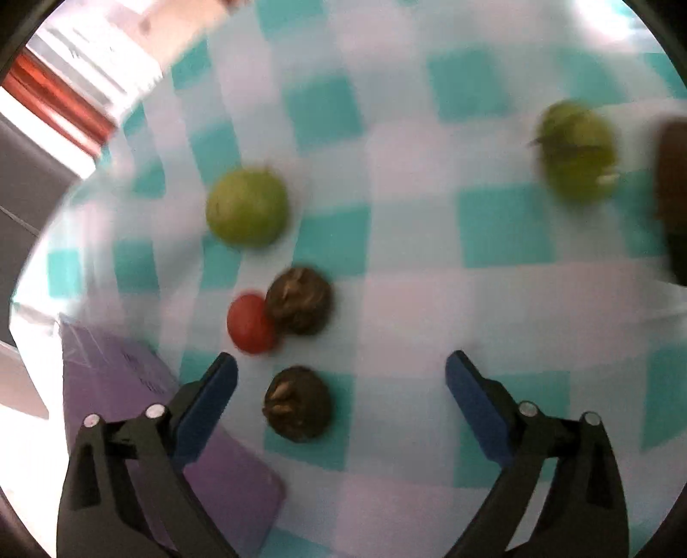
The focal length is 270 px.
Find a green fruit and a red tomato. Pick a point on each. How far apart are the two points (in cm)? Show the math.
Green fruit: at (247, 208), depth: about 16.7 cm
Red tomato: at (249, 326), depth: about 14.5 cm
Gap in the image plane: about 7.7 cm
Depth gap = 16.7 - 14.5 = 2.2 cm
Total distance = sqrt(gap in the image plane^2 + depth gap^2) = sqrt(7.7^2 + 2.2^2) = 8.0 cm
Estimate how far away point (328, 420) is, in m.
0.123
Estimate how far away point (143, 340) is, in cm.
23.4
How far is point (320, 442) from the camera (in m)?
0.125
